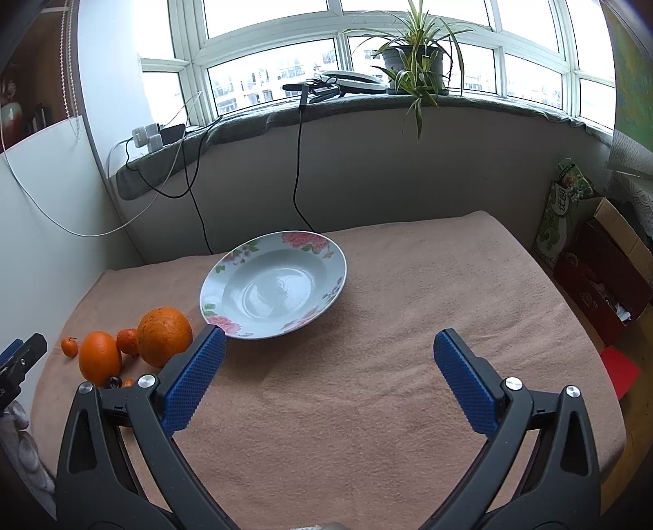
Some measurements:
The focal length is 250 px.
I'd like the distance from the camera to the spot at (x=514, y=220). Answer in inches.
The spot at (x=514, y=220) sits about 21.7 inches away.
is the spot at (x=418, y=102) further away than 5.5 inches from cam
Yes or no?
Yes.
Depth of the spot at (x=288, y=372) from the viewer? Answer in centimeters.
21.3 centimeters or so.
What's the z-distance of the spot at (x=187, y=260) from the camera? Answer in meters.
0.395 meters.
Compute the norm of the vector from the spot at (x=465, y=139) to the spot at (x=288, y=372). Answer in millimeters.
529 millimeters or so.
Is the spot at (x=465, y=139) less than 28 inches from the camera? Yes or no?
Yes.
